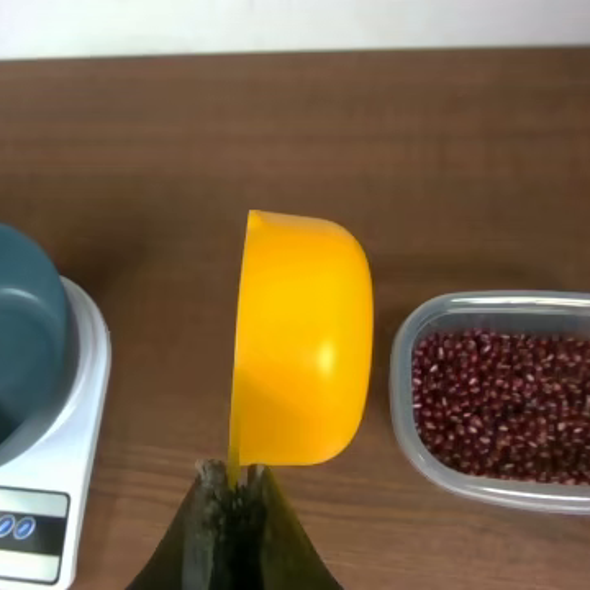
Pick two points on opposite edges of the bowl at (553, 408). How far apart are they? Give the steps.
Actual size ~ 12.1 cm
Opposite edges: (553, 292), (553, 512)
Apparent size = 512 - 292 = 220 px
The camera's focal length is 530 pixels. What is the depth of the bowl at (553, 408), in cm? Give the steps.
Distance = focal length * actual size / apparent size = 530 * 12.1 / 220 = 29.1 cm
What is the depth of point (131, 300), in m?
0.43
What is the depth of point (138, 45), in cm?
53.1
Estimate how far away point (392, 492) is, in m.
0.35
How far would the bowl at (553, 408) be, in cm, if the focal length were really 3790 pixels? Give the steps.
Distance = focal length * actual size / apparent size = 3790 * 12.1 / 220 = 208.4 cm
